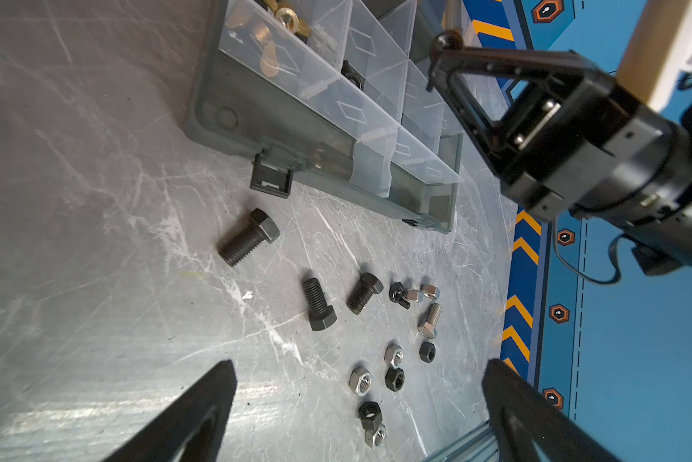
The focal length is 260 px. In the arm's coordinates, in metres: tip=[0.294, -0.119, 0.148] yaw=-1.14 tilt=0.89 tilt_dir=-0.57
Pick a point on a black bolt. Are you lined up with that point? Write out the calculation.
Black bolt: at (322, 317)
Going straight down, the gripper lands at: (222, 298)
Gap right in the picture: about 0.074 m
Gap up in the picture: about -0.028 m
Picture right, in the arm's axes = (cos(yaw), sin(yaw)) = (cos(-1.14), sin(-1.14)) = (0.418, -0.909)
Picture up, in the arm's axes = (-sin(yaw), cos(yaw)) = (0.909, 0.418)
Move = gap right * picture right + gap up * picture up = 0.074 * (0.418, -0.909) + (-0.028) * (0.909, 0.418) = (0.005, -0.079) m
Goal = tip + move = (0.294, -0.119) + (0.005, -0.079) = (0.299, -0.198) m
Distance to move = sqrt(0.005^2 + (-0.079)^2) = 0.079 m
Lined up (within 0.02 m)? 0.079 >= 0.02, so no
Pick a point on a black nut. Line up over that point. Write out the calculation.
Black nut: at (371, 417)
Going straight down, the gripper lands at: (222, 298)
Gap right in the picture: about 0.148 m
Gap up in the picture: about -0.155 m
Picture right, in the arm's axes = (cos(yaw), sin(yaw)) = (cos(-1.14), sin(-1.14)) = (0.418, -0.909)
Picture up, in the arm's axes = (-sin(yaw), cos(yaw)) = (0.909, 0.418)
Move = gap right * picture right + gap up * picture up = 0.148 * (0.418, -0.909) + (-0.155) * (0.909, 0.418) = (-0.079, -0.199) m
Goal = tip + move = (0.294, -0.119) + (-0.079, -0.199) = (0.215, -0.318) m
Distance to move = sqrt((-0.079)^2 + (-0.199)^2) = 0.214 m
Lined up already (within 0.02 m)? 0.214 >= 0.02, so no
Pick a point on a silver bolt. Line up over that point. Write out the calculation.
Silver bolt: at (428, 329)
Going straight down, the gripper lands at: (222, 298)
Gap right in the picture: about 0.266 m
Gap up in the picture: about -0.095 m
Picture right, in the arm's axes = (cos(yaw), sin(yaw)) = (cos(-1.14), sin(-1.14)) = (0.418, -0.909)
Picture up, in the arm's axes = (-sin(yaw), cos(yaw)) = (0.909, 0.418)
Move = gap right * picture right + gap up * picture up = 0.266 * (0.418, -0.909) + (-0.095) * (0.909, 0.418) = (0.025, -0.282) m
Goal = tip + move = (0.294, -0.119) + (0.025, -0.282) = (0.319, -0.401) m
Distance to move = sqrt(0.025^2 + (-0.282)^2) = 0.283 m
Lined up already (within 0.02 m)? 0.283 >= 0.02, so no
